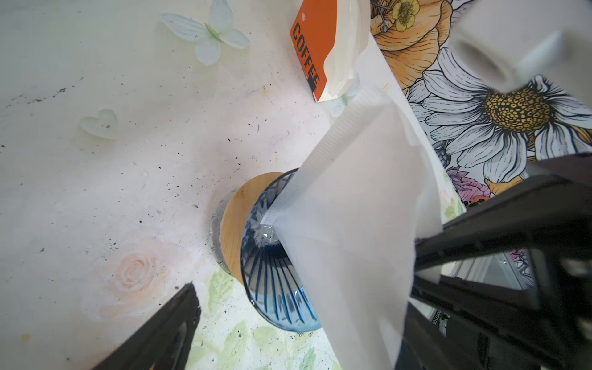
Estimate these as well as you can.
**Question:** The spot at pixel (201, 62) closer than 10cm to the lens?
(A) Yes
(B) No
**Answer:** (B) No

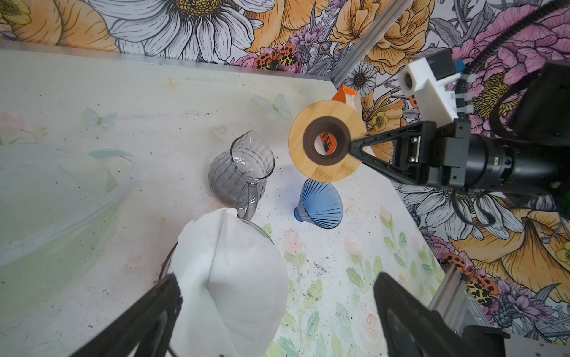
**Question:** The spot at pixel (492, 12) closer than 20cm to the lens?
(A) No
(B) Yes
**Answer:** (A) No

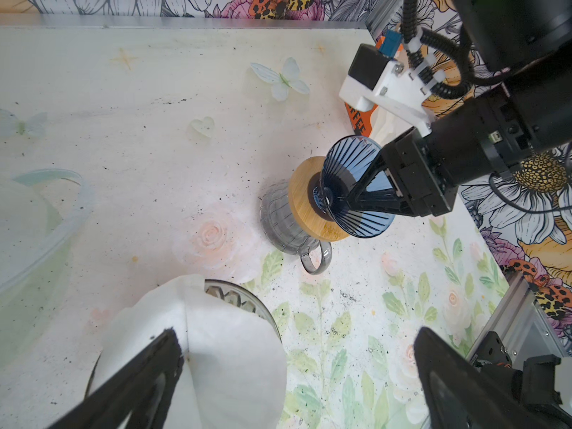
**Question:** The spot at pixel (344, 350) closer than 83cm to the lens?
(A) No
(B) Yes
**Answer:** (B) Yes

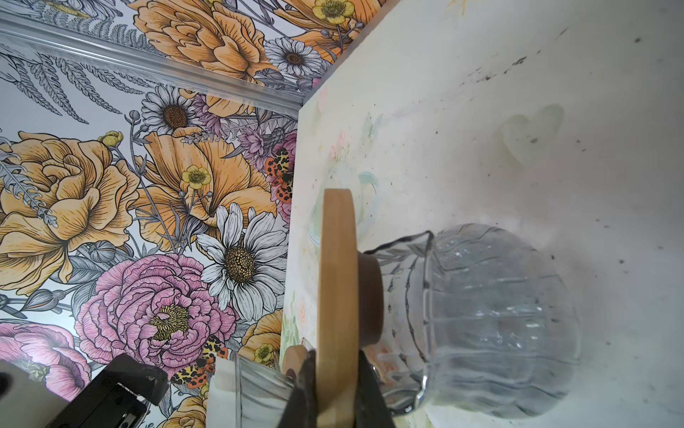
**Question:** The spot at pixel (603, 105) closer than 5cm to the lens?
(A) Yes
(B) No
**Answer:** (B) No

